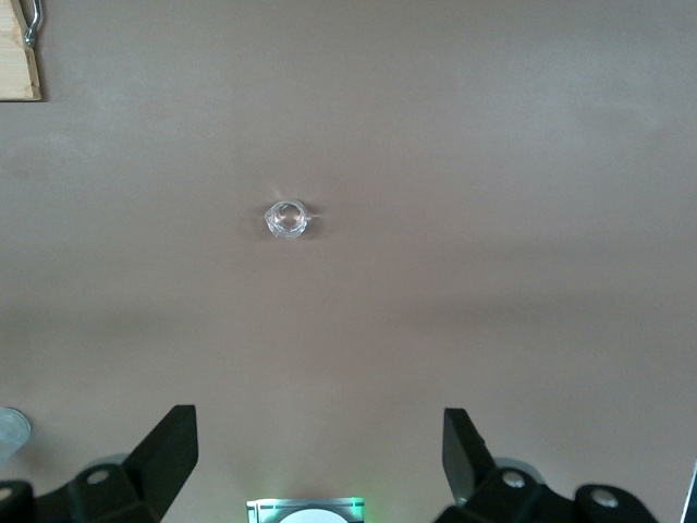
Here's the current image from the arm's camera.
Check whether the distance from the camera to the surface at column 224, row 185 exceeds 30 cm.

Yep.

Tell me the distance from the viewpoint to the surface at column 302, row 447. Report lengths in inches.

The depth is 26.8 in.

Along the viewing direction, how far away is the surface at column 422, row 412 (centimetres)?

Estimated at 67.4 cm.

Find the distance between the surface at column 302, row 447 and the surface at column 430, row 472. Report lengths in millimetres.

approx 221 mm

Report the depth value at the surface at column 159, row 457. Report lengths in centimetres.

About 12.0 cm.

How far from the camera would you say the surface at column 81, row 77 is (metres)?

It's roughly 0.527 m from the lens.

